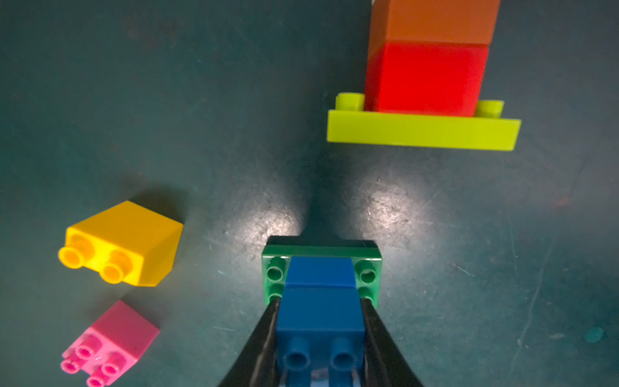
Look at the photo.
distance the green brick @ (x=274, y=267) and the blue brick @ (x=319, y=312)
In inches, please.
1.6 in.
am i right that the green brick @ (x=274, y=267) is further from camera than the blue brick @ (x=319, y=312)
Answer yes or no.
Yes.
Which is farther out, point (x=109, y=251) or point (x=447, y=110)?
Point (x=109, y=251).
